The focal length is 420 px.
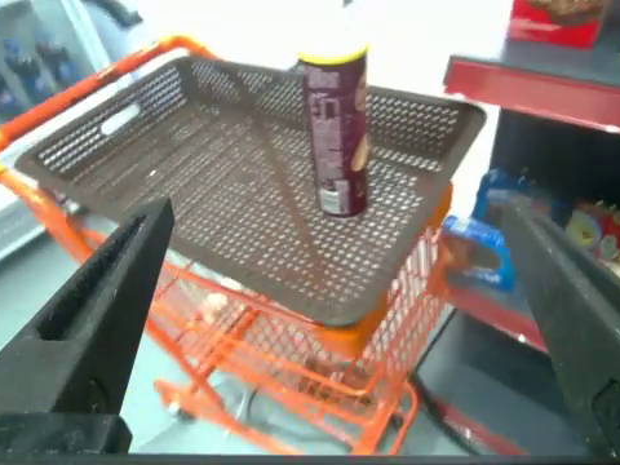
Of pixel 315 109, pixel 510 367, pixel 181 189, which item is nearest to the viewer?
pixel 315 109

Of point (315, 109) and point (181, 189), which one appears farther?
point (181, 189)

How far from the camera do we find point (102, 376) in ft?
0.27

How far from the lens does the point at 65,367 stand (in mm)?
71

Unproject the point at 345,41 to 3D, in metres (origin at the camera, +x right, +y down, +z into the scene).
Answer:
(0.029, -0.161, 0.363)

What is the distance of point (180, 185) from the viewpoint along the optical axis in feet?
1.78

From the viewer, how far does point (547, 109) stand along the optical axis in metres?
0.42

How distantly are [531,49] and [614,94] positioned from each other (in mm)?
95

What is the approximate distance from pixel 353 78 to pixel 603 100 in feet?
0.78

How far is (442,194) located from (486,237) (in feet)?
0.76

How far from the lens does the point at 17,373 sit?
69 mm

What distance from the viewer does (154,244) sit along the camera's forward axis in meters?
0.11

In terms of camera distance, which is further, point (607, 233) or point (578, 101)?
point (607, 233)

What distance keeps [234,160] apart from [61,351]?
0.50 meters

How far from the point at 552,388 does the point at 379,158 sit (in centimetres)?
73.7

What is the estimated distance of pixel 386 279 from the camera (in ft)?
1.22

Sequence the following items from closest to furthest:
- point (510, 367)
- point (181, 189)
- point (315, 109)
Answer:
point (315, 109) < point (181, 189) < point (510, 367)

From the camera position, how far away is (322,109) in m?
0.39

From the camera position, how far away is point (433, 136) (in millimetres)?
496

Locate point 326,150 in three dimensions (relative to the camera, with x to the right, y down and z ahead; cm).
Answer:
(1.5, -8.0, 41.7)

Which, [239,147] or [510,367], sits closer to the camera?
[239,147]

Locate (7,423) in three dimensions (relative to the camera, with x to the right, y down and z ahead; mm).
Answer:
(-45, 28, 62)

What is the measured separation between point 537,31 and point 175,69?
0.47 meters
